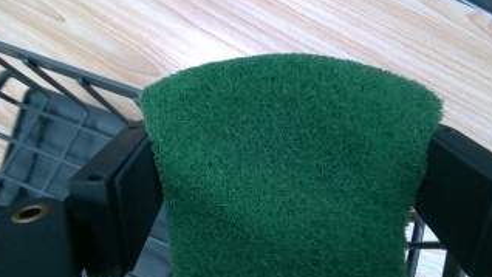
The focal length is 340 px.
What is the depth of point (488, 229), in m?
0.069
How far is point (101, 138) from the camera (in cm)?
19.5
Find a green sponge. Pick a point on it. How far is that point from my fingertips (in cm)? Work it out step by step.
Where the fingertips would meet: pixel (284, 146), depth ≈ 11.2 cm
Green sponge: pixel (291, 133), depth ≈ 8.3 cm
Forward = object depth − fingertip depth = 8.3 − 11.2 = -2.9 cm
Right of the fingertips ≈ -0.1 cm
Down from the fingertips ≈ -0.5 cm
Distance = √(forward² + right² + down²) = √((-2.9)² + (-0.1)² + (-0.5)²) = 2.9 cm
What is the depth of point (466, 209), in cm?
7.4
